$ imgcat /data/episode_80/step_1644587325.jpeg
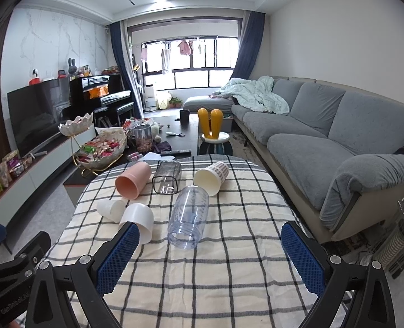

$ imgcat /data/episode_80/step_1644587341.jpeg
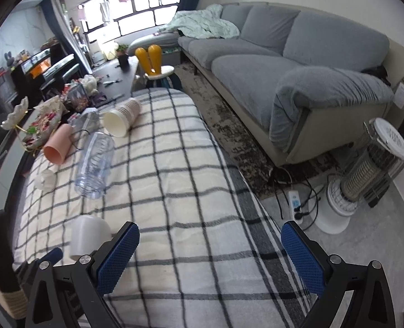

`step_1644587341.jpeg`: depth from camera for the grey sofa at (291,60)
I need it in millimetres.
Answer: The depth of the grey sofa at (291,60) is 912 millimeters.
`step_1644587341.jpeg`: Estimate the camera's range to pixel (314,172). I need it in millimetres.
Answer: The camera sees pixel (314,172) at a depth of 819 millimeters.
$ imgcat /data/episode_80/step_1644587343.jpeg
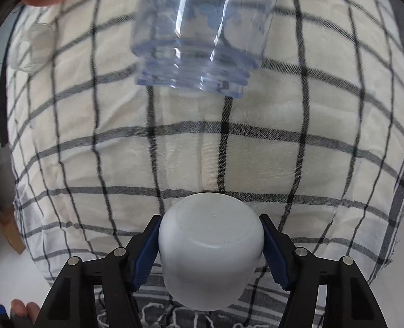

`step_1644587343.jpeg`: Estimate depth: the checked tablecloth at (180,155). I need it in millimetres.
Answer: The checked tablecloth at (180,155) is at a depth of 119 millimeters.
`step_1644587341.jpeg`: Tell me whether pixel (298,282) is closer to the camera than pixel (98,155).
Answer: Yes.
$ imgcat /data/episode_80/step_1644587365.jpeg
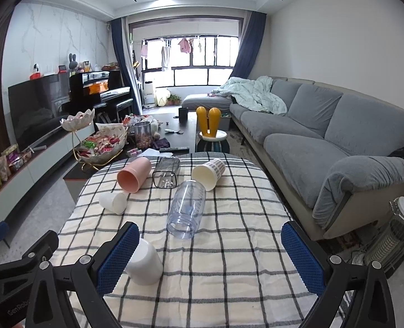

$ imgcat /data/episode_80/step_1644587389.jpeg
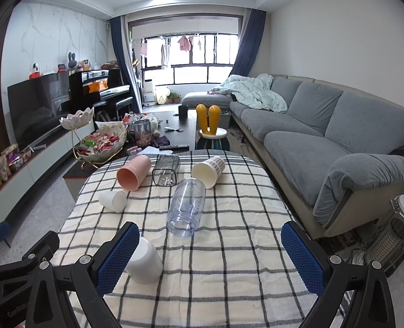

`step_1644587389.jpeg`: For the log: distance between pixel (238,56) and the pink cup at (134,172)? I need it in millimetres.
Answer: Measured point to point, pixel (238,56) and the pink cup at (134,172) are 3306 millimeters apart.
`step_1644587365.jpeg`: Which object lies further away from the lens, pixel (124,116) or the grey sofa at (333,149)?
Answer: Depth comparison of pixel (124,116) and the grey sofa at (333,149): the farther is pixel (124,116).
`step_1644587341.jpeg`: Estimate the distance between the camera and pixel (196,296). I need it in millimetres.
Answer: Pixel (196,296) sits 162 millimeters from the camera.
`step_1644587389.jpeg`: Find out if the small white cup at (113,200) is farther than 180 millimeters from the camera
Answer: Yes.
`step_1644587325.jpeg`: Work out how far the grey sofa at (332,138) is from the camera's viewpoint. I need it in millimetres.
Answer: The range from the camera to the grey sofa at (332,138) is 1077 millimeters.
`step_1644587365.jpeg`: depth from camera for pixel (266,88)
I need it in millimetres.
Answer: The image puts pixel (266,88) at a depth of 2310 millimeters.
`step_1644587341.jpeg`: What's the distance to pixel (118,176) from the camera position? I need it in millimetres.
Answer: Pixel (118,176) appears at a camera distance of 309 millimeters.
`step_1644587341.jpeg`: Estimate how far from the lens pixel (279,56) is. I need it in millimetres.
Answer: Relative to the camera, pixel (279,56) sits at a depth of 1055 millimeters.
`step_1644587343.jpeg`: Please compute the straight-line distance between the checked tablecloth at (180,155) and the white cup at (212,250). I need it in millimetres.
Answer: A straight line from the checked tablecloth at (180,155) to the white cup at (212,250) would be 68 millimeters long.
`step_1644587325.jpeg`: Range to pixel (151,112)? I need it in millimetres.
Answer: The scene depth at pixel (151,112) is 4097 millimeters.
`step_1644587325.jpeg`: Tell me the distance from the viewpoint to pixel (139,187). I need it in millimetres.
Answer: The camera is separated from pixel (139,187) by 415 millimeters.
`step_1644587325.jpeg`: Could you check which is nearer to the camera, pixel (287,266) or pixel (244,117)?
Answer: Pixel (287,266) and pixel (244,117) differ in depth, and the closer of them is pixel (287,266).
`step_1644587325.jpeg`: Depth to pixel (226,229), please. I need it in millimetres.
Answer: The depth of pixel (226,229) is 335 millimeters.
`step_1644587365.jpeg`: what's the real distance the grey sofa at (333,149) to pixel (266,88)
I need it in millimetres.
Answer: As the crow flies, the grey sofa at (333,149) to pixel (266,88) is 1729 millimeters.
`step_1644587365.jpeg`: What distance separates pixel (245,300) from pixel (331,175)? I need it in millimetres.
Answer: Going straight from pixel (245,300) to pixel (331,175) covers 495 millimeters.
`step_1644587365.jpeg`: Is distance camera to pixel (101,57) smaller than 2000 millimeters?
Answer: No.
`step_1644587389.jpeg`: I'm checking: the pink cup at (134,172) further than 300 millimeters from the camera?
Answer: Yes.
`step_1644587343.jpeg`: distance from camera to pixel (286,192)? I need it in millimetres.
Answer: From where the picture was taken, pixel (286,192) is about 120 millimeters away.
